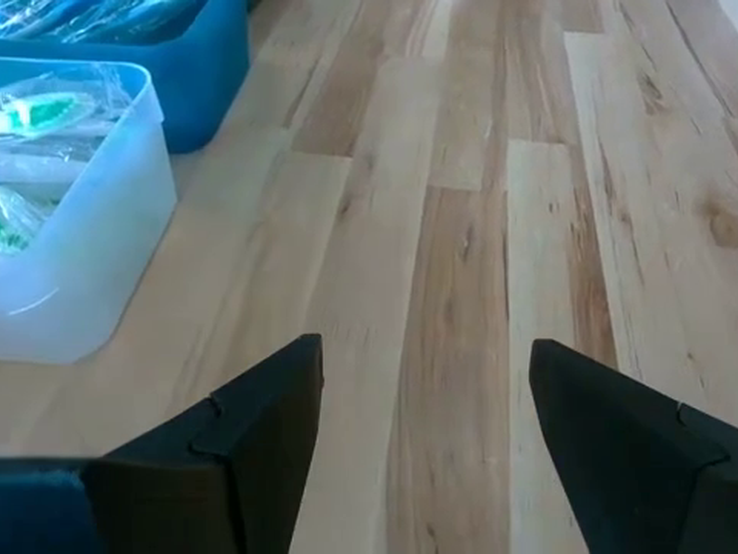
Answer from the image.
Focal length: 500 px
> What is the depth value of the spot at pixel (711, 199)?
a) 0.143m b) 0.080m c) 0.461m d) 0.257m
d)
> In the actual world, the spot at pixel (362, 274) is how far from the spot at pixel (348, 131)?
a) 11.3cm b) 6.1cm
a)
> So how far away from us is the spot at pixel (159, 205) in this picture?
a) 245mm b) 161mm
a)
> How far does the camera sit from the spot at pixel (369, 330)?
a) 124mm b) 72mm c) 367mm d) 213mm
d)
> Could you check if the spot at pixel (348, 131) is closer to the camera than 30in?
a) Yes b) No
a)
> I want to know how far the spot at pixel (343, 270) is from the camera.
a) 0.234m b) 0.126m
a)
